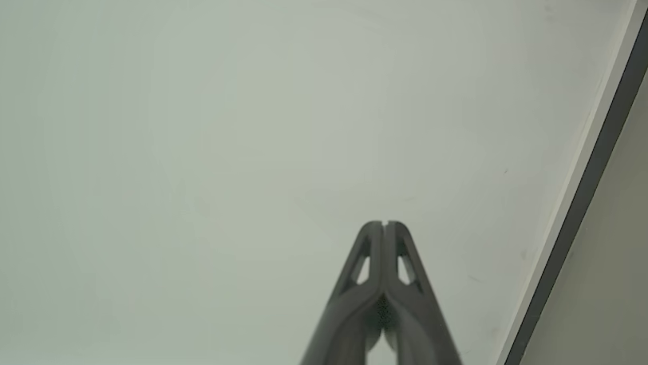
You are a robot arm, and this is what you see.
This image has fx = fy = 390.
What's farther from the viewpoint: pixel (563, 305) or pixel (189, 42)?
Pixel (563, 305).
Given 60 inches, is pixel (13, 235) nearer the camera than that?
Yes.
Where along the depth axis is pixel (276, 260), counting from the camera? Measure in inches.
About 33.4 inches.
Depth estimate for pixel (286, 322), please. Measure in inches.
About 36.8 inches.
